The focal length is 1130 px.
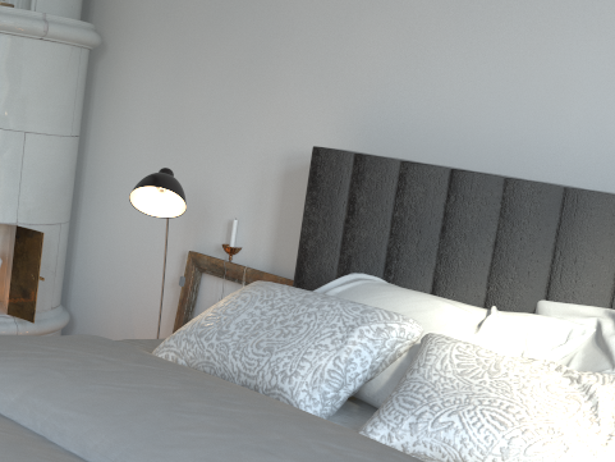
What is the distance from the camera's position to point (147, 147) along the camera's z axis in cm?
405

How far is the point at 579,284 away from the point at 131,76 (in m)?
2.10

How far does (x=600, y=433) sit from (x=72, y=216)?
2.83m

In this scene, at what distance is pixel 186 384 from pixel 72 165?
2.19 m

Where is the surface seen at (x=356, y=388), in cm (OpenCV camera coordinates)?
(10, 32, 228)

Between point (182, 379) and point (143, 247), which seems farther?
point (143, 247)

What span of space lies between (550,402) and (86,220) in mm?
2641

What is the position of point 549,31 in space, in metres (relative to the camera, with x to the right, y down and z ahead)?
(0.60, -0.49, 2.89)

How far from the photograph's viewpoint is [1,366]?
2049 millimetres

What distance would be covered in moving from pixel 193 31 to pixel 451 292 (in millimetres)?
1525

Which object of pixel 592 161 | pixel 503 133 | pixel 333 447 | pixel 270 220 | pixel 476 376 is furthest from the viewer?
pixel 270 220

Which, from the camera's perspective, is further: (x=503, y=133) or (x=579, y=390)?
(x=503, y=133)

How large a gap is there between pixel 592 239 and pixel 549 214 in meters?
0.13

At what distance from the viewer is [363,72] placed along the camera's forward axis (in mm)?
3326

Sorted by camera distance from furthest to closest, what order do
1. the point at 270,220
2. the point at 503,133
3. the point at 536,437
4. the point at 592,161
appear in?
1. the point at 270,220
2. the point at 503,133
3. the point at 592,161
4. the point at 536,437

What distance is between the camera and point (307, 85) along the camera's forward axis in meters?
3.49

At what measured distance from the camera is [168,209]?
3.11 m

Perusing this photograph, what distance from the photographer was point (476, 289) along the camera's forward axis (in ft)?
9.22

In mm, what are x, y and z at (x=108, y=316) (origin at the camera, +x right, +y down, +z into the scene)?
(-746, 320, 4199)

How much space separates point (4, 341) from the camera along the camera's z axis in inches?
91.7

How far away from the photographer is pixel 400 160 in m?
3.00

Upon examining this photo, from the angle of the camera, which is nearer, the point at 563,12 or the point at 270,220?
the point at 563,12

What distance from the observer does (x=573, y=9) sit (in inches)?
112
